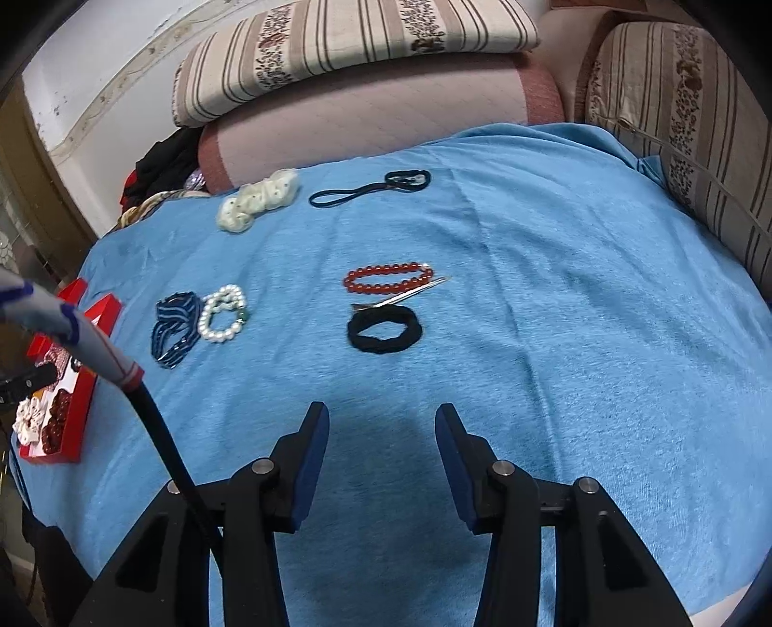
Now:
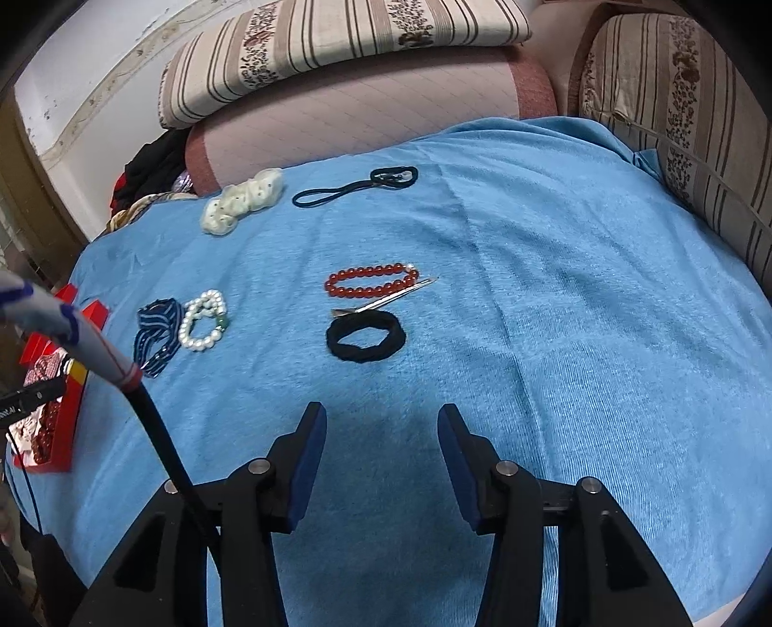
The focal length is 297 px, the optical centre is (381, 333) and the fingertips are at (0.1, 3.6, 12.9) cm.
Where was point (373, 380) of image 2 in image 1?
[392, 370]
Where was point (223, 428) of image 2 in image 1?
[244, 416]
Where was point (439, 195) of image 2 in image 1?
[452, 198]
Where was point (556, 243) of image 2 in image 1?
[562, 245]
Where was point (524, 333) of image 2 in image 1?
[532, 328]
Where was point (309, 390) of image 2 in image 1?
[330, 380]
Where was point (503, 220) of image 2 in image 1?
[512, 223]
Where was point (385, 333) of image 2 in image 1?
[403, 327]
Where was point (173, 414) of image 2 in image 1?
[192, 403]
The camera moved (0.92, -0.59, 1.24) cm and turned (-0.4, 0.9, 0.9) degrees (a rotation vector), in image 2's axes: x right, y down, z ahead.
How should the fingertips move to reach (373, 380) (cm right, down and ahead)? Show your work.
In image 1: (392, 370)
Lens distortion: small
Corrected for the turn = (392, 370) rotated by (0.4, -0.9, -0.9) degrees = (388, 368)
Disparity in x = 388 - 373 = 15 px
Pixels from centre = 388 - 381 = 7 px
Depth = (focal length · move right - pixels from centre · move ahead) / disparity = (297 · 0.92 - 7 · 1.24) / 15 = (273.24 - 8.68) / 15 = 264.56 / 15 = 17.6 cm
Right of the camera = (x - centre x) · depth / focal length = (373 - 381) · 17.6 / 297 = -0.5 cm
Down from the camera = (y - centre y) · depth / focal length = (380 - 333) · 17.6 / 297 = 2.8 cm
Offset = (right, down, depth) - fingertips = (-0.5, 2.8, 17.6) - (0.1, 3.6, 12.9) = (-0.6, -0.8, 4.7) cm
Would the fingertips close on that exact spot? no
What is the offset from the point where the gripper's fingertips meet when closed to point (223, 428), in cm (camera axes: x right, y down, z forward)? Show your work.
In image 1: (244, 416)
Lens distortion: too large to triangulate
Depth by eye ≈ 17.5 cm
Right of the camera ≈ -10.8 cm
Down from the camera ≈ 6.5 cm
Offset = (right, down, depth) - fingertips = (-10.8, 6.5, 17.5) - (0.1, 3.6, 12.9) = (-10.9, 2.9, 4.6) cm
Would the fingertips close on that exact spot? no
